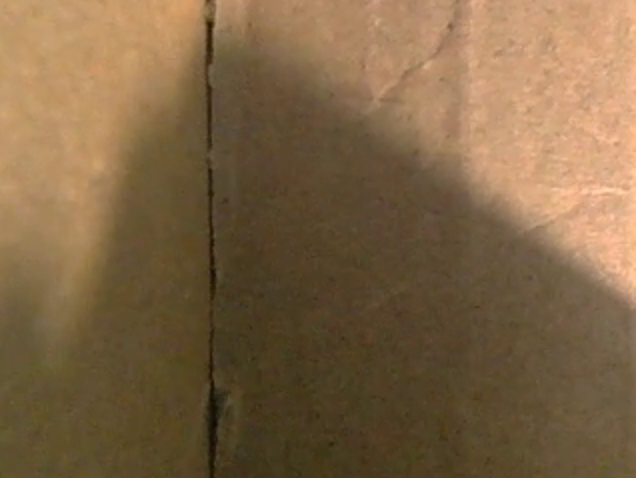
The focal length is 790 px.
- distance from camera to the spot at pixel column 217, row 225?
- 73 millimeters
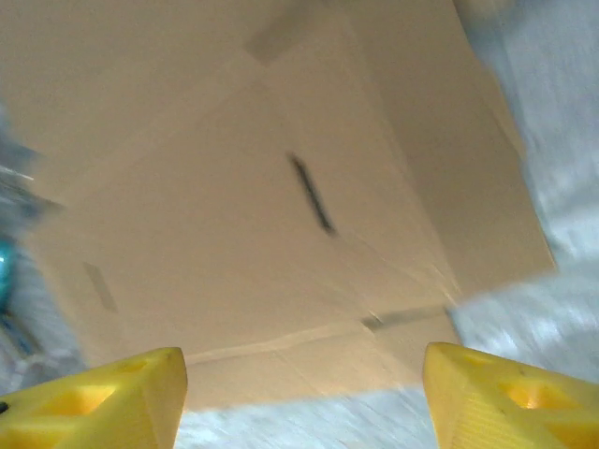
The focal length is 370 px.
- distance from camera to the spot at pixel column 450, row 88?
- 148 millimeters
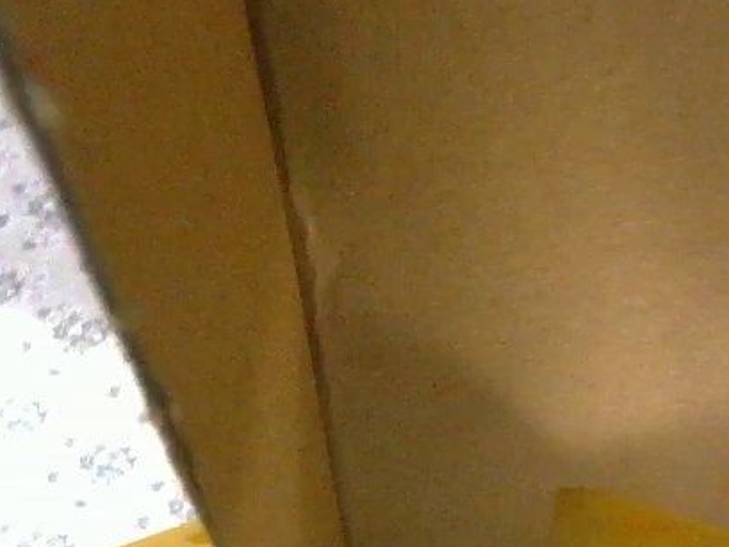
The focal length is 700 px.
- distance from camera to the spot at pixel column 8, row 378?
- 633 millimeters
